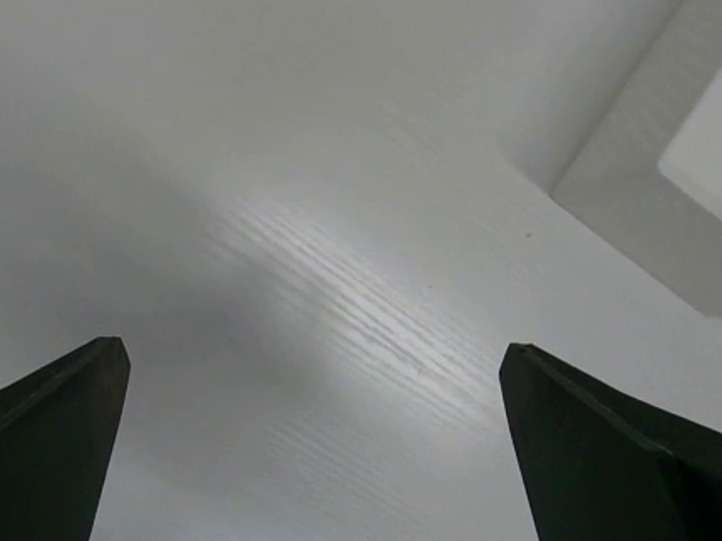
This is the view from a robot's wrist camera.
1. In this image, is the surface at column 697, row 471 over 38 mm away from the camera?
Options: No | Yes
Yes
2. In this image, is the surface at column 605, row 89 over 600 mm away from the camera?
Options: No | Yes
No
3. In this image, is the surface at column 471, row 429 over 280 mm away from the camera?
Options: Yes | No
Yes
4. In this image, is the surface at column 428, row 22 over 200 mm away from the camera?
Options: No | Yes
Yes
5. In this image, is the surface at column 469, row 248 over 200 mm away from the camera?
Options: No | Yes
Yes
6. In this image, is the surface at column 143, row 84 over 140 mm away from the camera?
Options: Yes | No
Yes
